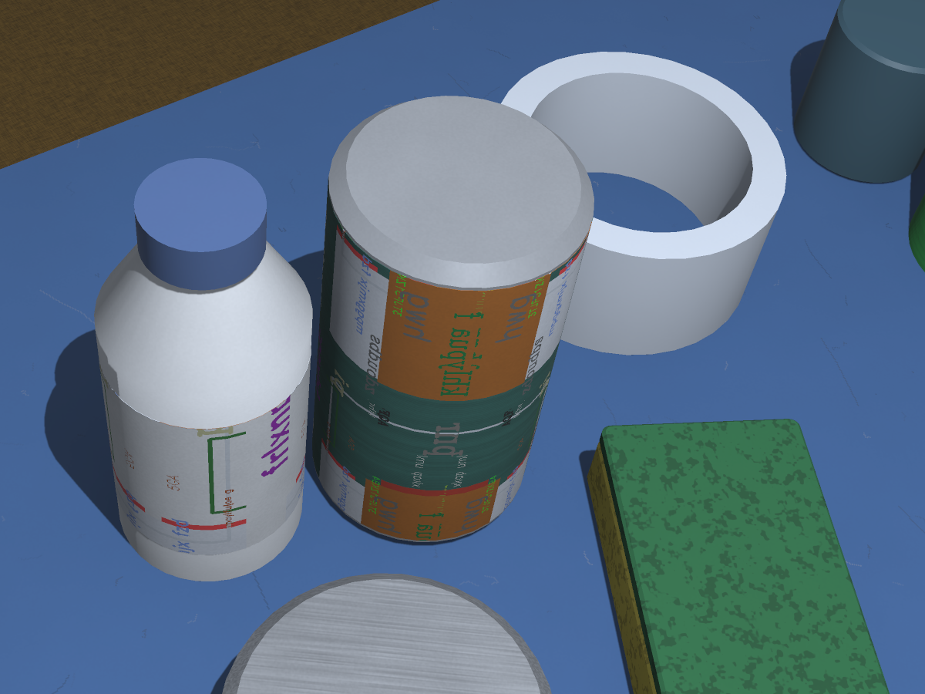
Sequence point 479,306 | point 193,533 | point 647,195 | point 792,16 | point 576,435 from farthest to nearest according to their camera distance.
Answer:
point 792,16 > point 647,195 > point 576,435 > point 193,533 > point 479,306

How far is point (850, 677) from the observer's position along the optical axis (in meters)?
0.382

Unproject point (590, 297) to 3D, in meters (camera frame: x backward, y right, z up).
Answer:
(-0.460, 0.041, 0.016)

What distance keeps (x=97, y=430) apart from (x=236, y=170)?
13.4cm

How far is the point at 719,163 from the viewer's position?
50.1 centimetres

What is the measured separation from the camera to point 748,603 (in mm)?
393

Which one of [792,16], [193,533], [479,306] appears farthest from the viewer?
[792,16]

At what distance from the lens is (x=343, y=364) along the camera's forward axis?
374 mm

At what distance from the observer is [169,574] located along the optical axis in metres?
0.408

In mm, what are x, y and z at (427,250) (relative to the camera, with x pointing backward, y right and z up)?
(-332, -8, 23)

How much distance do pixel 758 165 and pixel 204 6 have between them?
4.871 ft

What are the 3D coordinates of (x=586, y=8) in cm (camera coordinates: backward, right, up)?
(-59.5, 5.2, 14.1)

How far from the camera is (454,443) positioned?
0.381 meters

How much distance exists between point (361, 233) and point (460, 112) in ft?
0.159

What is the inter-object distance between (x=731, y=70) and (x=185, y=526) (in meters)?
0.313

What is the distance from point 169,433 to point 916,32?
0.319 meters

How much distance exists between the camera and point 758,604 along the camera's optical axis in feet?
1.289

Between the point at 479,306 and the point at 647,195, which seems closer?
the point at 479,306

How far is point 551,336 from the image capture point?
36.7cm

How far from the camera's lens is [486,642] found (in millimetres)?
367

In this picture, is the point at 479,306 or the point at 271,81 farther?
the point at 271,81

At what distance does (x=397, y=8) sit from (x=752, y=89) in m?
1.371

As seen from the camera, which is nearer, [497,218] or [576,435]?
[497,218]
